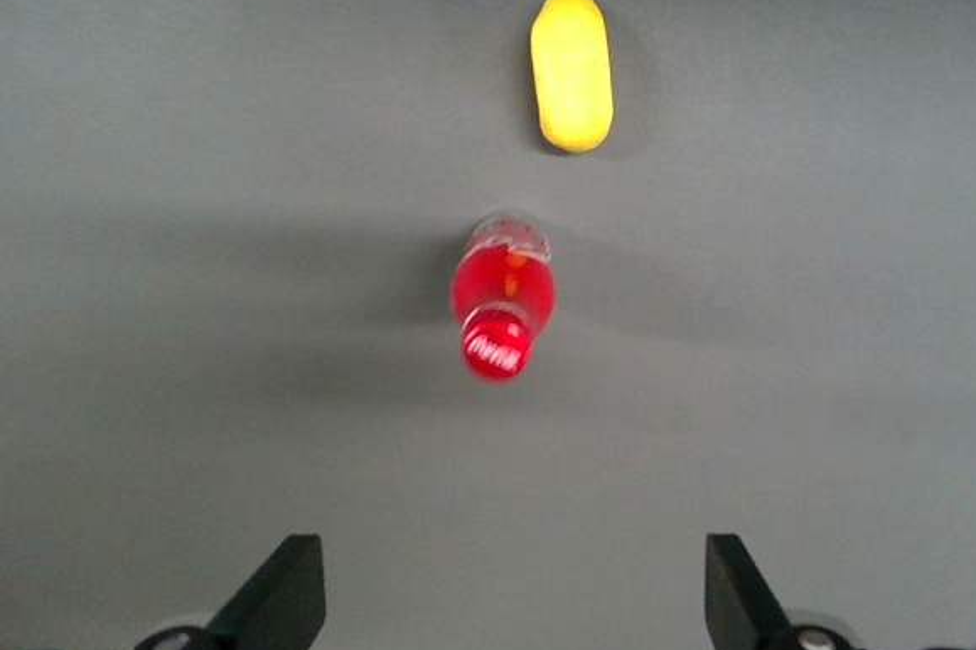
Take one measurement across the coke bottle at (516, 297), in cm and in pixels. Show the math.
True size ~ 4.9 cm
Edge pixels: (452, 297), (553, 297)
Size in the image = 553 - 452 = 101 px
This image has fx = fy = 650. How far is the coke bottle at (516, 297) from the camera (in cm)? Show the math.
Distance = focal length * true size / size in the image = 650 * 4.9 / 101 = 31.5 cm
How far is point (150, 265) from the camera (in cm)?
41.6
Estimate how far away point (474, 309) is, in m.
0.268
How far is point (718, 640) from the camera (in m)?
0.124
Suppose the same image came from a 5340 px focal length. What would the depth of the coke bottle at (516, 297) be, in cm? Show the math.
Distance = focal length * true size / size in the image = 5340 * 4.9 / 101 = 259.1 cm
